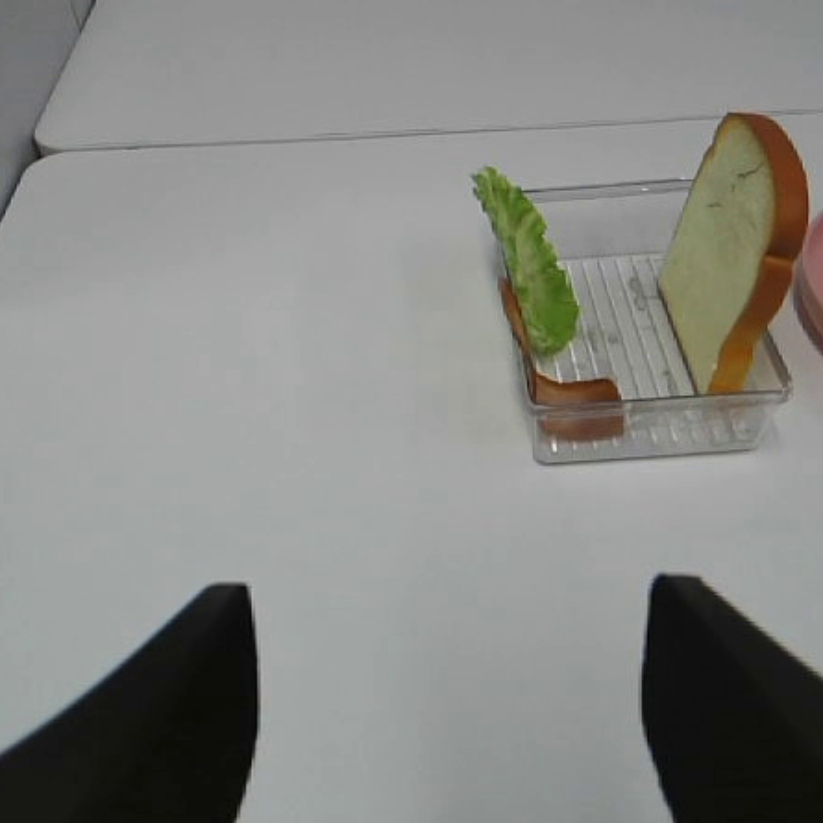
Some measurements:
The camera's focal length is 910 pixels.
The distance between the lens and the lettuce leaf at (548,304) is 527 millimetres.
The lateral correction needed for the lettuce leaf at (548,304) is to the right.
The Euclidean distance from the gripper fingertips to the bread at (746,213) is 392 millimetres.
